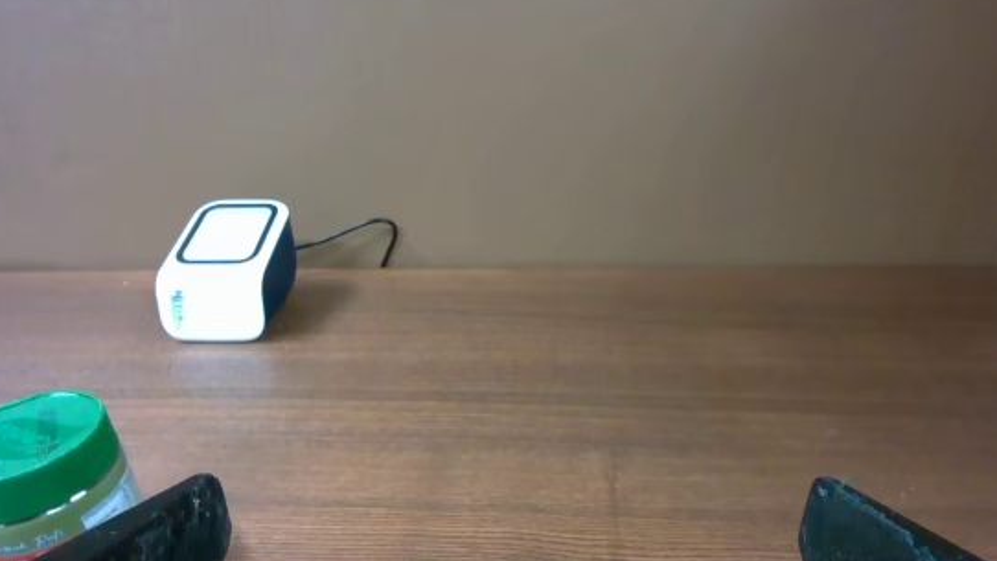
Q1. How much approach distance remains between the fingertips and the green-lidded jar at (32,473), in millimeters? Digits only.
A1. 121

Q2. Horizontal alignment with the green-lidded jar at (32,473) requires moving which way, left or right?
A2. left

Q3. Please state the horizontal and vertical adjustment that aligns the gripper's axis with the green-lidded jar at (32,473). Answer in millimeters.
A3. left by 205, down by 104

